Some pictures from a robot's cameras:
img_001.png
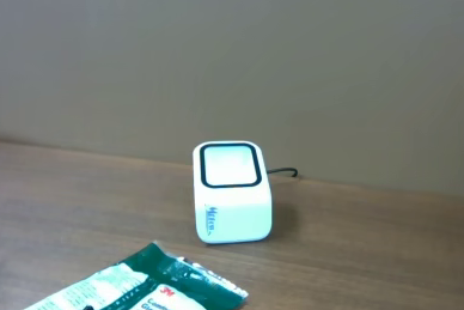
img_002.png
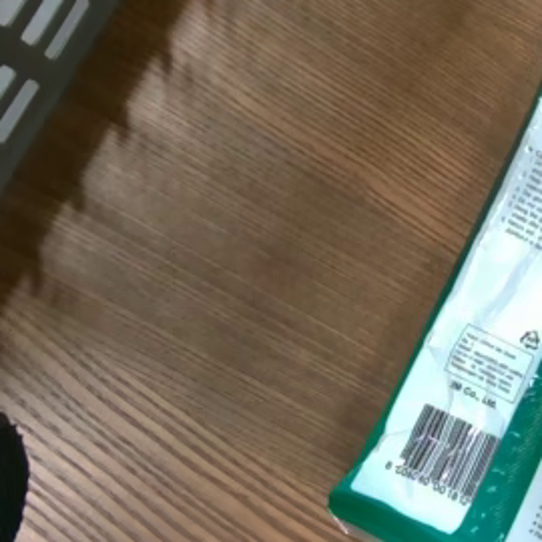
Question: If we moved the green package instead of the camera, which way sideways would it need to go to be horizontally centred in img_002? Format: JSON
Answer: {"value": "left"}

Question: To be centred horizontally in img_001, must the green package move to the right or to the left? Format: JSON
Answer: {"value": "right"}

